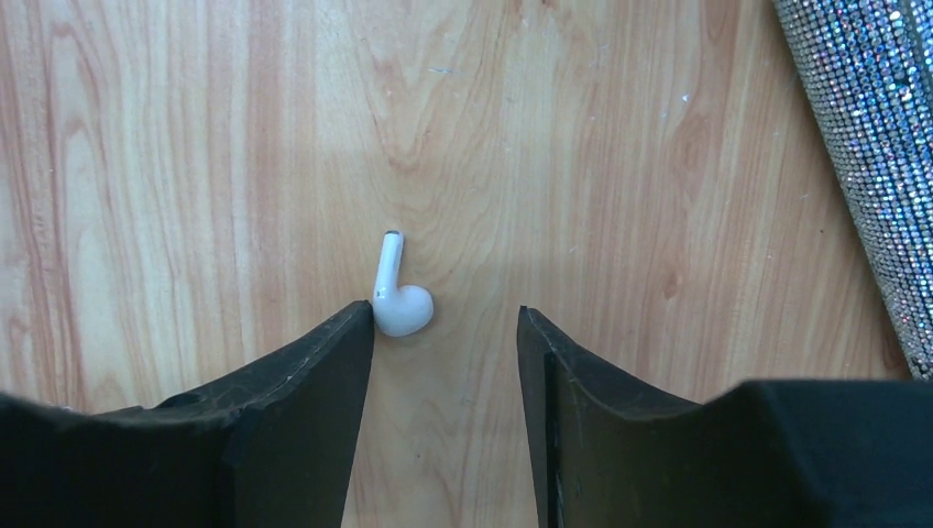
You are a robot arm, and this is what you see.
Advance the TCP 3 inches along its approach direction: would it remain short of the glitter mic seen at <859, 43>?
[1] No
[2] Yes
1
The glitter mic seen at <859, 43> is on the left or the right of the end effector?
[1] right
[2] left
1
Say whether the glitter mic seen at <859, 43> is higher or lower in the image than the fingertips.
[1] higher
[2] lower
1
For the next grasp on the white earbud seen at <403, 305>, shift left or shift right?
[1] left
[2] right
1
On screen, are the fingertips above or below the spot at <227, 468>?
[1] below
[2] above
2
